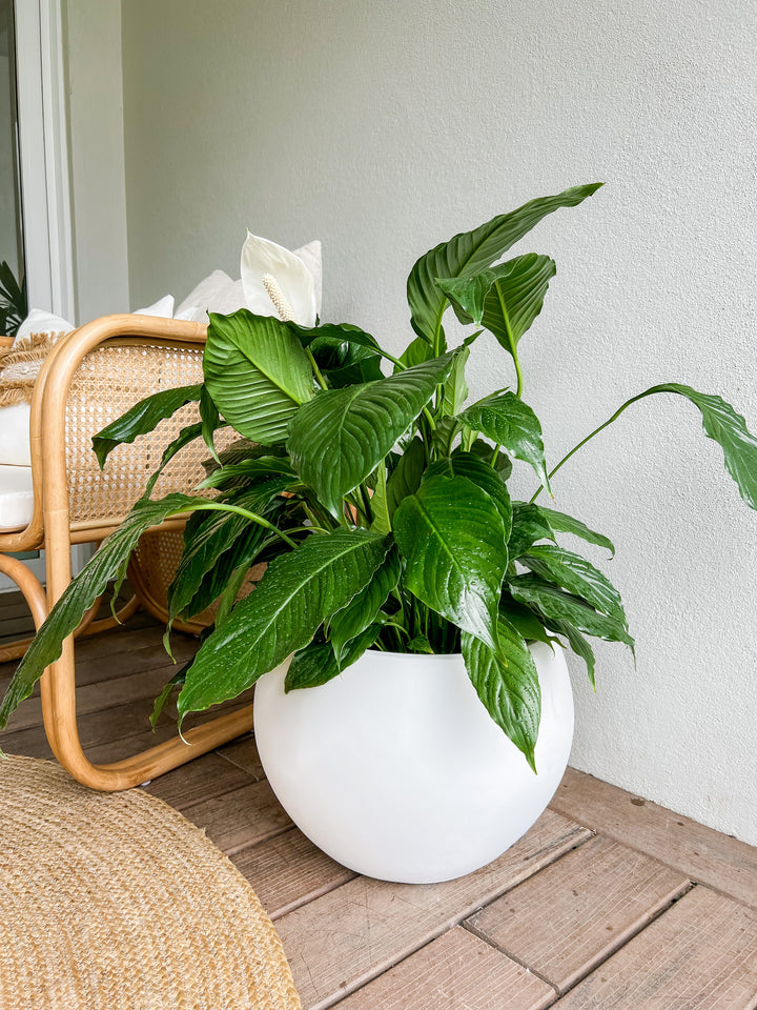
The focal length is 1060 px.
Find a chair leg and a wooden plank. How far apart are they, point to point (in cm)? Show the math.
Chair leg: pixel (66, 700), depth ≈ 149.7 cm
Wooden plank: pixel (579, 910), depth ≈ 132.4 cm
Gap across the image ≈ 72.9 cm
Depth gap = 149.7 - 132.4 = 17.3 cm
Straight-line distance = sqrt(gap across the image^2 + depth gap^2) = sqrt(72.9^2 + 17.3^2) = 74.9 cm
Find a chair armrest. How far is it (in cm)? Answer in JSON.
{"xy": [97, 402], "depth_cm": 159.1}
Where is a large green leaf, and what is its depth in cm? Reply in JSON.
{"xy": [282, 613], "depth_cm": 117.5}
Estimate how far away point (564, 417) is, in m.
1.665
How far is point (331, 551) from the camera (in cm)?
121.0
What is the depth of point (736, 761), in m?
1.489
